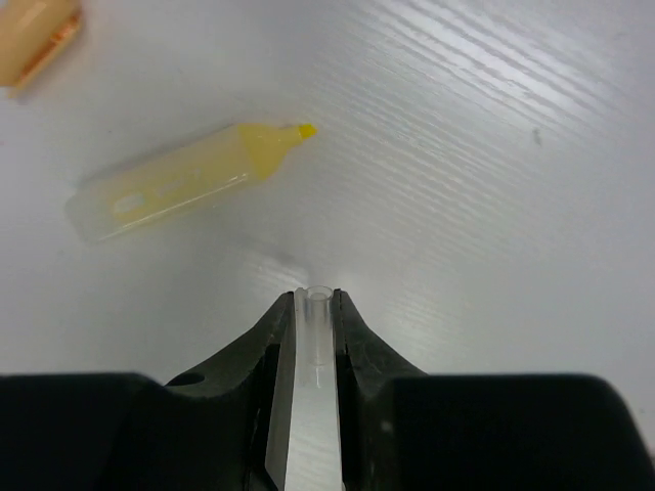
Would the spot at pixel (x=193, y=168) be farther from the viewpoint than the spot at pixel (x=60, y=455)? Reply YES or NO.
YES
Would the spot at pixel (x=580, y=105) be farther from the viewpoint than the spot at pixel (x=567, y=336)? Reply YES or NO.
NO
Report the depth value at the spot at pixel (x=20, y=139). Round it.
The distance between the lens and the spot at pixel (x=20, y=139) is 15 cm.
